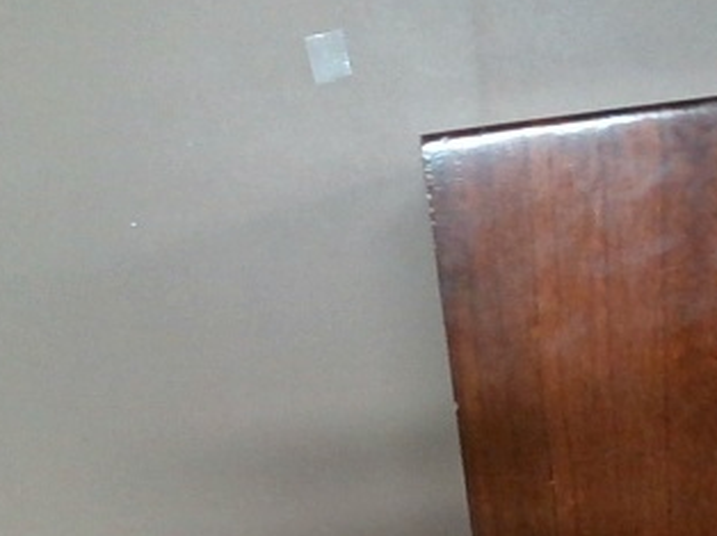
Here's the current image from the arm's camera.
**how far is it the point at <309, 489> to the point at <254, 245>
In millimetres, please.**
Straight line: 167 mm.

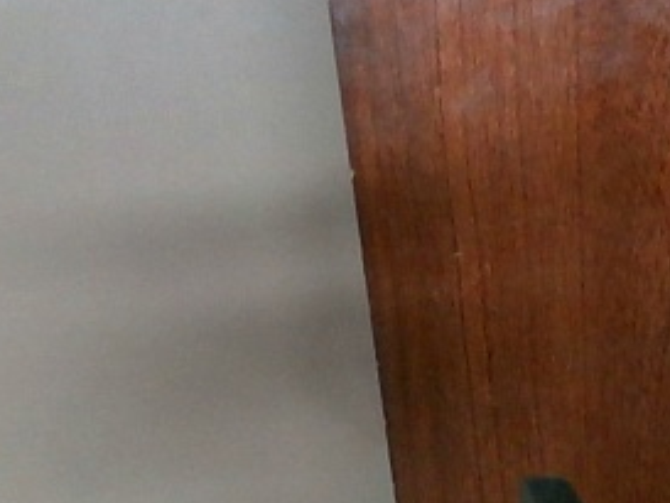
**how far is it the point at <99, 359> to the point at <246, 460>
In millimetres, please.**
Straight line: 116 mm.

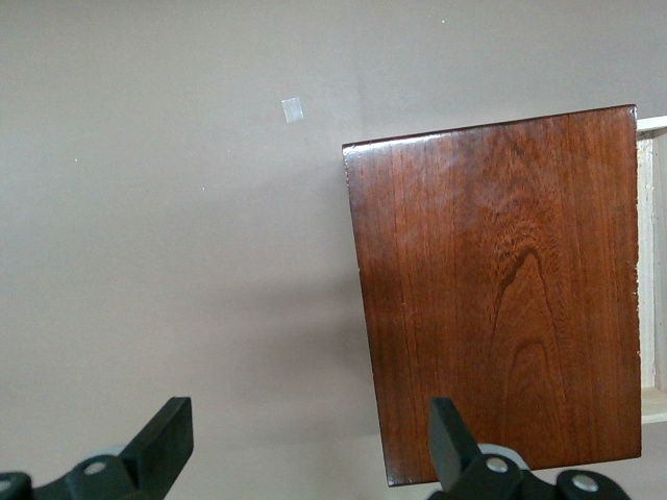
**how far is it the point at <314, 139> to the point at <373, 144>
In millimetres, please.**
Straight line: 220 mm.

